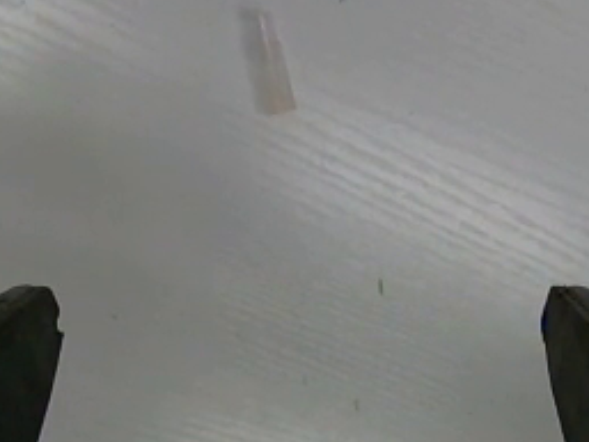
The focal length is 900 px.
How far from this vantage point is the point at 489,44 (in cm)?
31.2

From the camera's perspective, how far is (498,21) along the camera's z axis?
31.2 cm

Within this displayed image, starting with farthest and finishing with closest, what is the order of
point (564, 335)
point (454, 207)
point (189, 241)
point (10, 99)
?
1. point (454, 207)
2. point (189, 241)
3. point (10, 99)
4. point (564, 335)

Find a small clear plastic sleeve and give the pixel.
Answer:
(266, 65)

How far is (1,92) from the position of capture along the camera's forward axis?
27.2 centimetres

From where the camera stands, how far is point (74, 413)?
11.47 inches

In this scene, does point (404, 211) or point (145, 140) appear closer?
point (145, 140)

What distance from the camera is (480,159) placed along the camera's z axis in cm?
31.7

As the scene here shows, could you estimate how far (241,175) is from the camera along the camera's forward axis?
29.5 cm

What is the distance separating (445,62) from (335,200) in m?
0.06

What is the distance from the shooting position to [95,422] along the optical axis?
0.29 metres

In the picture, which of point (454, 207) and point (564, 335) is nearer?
point (564, 335)

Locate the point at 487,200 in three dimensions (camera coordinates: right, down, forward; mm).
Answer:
(69, -8, 320)

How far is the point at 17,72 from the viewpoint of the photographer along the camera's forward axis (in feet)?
0.89

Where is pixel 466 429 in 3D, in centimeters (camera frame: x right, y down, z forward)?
(6.4, 7.7, 33.0)

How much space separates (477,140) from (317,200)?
6.2 cm

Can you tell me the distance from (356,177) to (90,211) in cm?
8.9

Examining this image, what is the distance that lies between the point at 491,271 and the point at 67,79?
0.529ft
